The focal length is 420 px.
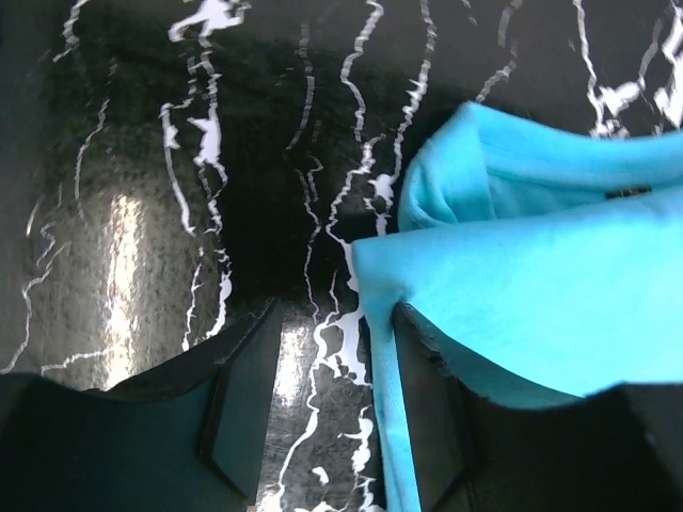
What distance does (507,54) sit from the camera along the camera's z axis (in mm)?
158

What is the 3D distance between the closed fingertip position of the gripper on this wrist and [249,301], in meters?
0.036

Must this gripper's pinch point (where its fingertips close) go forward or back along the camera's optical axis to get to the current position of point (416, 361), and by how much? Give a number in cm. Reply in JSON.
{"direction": "back", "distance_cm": 3.7}

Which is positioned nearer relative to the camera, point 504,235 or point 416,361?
point 416,361

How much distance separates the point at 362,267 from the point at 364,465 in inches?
4.16

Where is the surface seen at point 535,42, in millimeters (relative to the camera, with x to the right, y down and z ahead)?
(74, -84, 160)

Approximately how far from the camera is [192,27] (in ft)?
0.432

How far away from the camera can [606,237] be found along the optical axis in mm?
152

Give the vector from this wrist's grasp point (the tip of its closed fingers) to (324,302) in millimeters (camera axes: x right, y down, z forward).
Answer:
(-5, -2, 18)

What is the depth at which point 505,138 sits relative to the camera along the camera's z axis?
0.160 metres

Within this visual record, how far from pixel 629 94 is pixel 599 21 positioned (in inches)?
1.32

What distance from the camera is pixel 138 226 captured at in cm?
14.4

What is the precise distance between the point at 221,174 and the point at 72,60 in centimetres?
5.5

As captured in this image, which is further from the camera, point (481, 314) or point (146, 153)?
point (481, 314)

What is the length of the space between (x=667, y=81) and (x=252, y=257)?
19.1 cm

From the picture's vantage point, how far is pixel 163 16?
12.9 cm

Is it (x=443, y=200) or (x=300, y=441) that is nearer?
(x=443, y=200)

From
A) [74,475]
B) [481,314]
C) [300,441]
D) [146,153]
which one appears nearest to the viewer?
[74,475]

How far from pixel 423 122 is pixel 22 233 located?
0.474ft

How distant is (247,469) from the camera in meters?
0.099

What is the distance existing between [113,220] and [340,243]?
0.081 meters

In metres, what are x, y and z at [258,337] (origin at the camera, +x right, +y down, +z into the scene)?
(-0.022, 0.020, 0.109)

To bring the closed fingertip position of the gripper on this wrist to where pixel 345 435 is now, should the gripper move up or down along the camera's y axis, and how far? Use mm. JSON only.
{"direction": "down", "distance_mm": 60}

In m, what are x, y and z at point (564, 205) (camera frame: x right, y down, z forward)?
(0.093, -0.023, 0.174)

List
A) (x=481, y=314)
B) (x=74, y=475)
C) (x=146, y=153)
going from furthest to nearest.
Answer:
(x=481, y=314) → (x=146, y=153) → (x=74, y=475)

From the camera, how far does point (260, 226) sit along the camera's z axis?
15.4 cm

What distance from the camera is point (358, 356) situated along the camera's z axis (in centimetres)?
17.8
